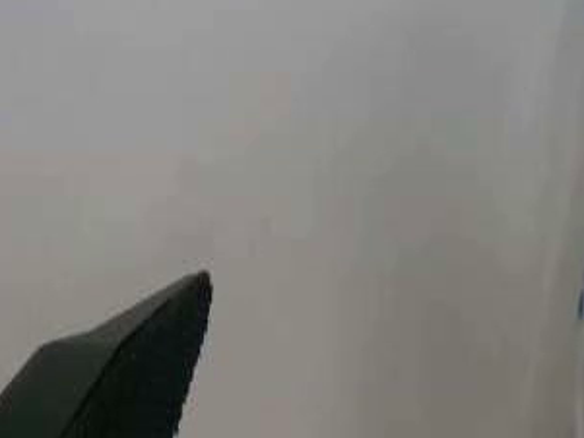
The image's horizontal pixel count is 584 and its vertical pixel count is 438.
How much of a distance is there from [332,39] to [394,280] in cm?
14.3

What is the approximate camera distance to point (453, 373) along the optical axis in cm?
49.4

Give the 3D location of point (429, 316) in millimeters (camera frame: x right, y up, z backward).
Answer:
(110, -58, -489)

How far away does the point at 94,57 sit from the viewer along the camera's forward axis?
50.4cm

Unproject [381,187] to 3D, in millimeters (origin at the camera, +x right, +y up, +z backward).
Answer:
(69, 18, -477)

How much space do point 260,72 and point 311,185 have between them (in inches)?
2.78

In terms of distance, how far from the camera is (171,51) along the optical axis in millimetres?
491

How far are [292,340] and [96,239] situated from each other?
16.4 centimetres

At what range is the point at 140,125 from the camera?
0.508 metres

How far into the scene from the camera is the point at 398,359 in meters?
0.502

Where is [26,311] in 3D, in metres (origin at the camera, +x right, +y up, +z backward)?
(-0.212, -0.059, -0.563)

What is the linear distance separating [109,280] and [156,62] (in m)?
0.138

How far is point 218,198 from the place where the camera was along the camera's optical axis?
50.6 centimetres

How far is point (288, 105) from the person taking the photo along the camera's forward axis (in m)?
0.480

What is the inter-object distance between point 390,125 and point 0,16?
11.34 inches

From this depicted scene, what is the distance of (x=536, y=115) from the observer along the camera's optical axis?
0.442m

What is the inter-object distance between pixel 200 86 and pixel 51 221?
0.150m

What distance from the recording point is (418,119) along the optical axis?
18.14 inches
